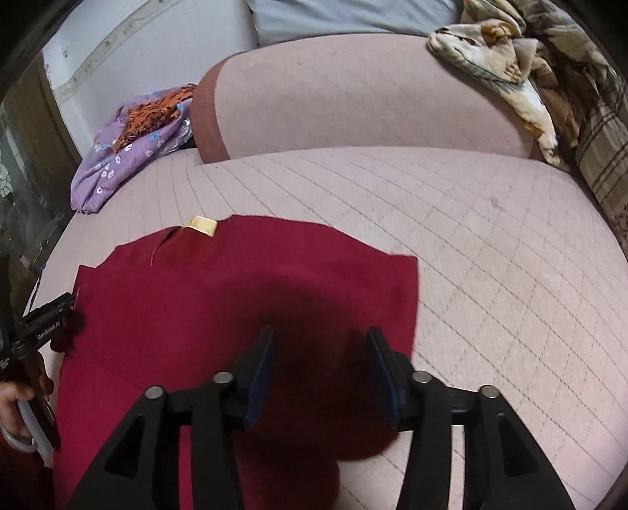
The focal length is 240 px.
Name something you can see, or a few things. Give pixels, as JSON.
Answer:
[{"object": "beige printed blanket", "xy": [506, 70]}]

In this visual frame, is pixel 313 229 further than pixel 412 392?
Yes

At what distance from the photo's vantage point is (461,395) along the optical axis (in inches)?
2.68

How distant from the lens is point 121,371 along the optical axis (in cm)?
15.7

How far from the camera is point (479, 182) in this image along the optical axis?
25.6 cm

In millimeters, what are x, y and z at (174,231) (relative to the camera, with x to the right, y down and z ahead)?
(-176, -47, 258)

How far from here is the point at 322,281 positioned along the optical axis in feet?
0.554

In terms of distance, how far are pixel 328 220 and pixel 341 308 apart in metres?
0.115

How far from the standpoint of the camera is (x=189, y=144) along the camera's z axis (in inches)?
17.87

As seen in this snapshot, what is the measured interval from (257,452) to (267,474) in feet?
0.055

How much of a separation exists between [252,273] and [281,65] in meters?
0.373

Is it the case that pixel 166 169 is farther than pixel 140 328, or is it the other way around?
pixel 166 169

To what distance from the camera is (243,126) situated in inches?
14.58

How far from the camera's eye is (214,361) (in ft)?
0.521

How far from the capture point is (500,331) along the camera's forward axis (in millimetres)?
146

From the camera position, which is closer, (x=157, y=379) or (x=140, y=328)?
(x=157, y=379)

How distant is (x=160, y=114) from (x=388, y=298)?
0.612 metres

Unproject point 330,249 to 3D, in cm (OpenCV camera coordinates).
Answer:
(1.1, -1.7, 20.3)
